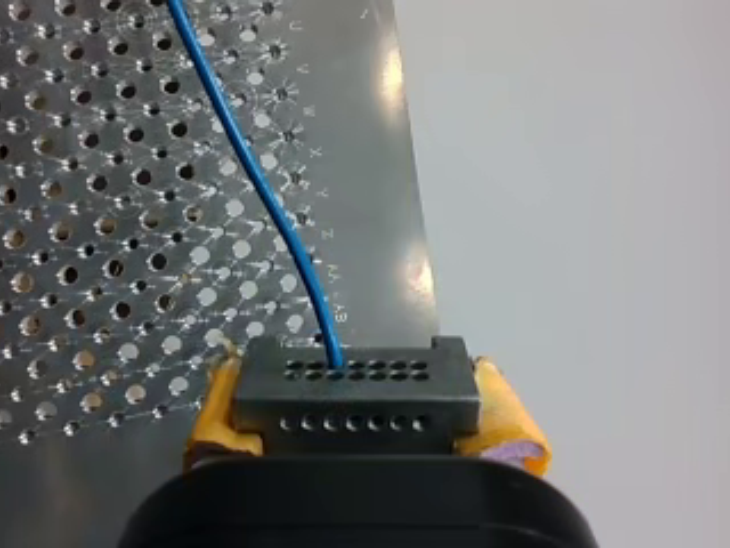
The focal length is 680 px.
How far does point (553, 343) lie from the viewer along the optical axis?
37.8 cm

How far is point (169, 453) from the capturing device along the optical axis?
323 mm

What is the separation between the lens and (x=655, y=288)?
392mm

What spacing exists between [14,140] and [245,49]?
0.11m

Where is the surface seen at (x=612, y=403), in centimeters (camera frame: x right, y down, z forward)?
(13.9, 7.2, 38.9)

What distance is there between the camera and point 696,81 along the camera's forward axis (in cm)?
39.1

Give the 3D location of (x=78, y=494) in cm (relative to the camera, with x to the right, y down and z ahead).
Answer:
(-13.4, 10.3, 31.6)

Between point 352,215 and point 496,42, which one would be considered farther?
point 496,42

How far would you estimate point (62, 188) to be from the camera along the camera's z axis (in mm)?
313

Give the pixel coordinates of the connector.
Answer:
(357, 400)

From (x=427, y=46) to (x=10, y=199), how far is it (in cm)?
21.5

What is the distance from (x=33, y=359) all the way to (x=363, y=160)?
0.595 ft

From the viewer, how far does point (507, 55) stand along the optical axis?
36.5 cm

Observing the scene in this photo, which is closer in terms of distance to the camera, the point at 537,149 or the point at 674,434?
the point at 537,149

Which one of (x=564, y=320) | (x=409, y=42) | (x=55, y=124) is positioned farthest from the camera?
(x=564, y=320)

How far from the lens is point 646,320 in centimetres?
39.1

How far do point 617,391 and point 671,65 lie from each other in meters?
0.18

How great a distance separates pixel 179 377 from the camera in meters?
0.32
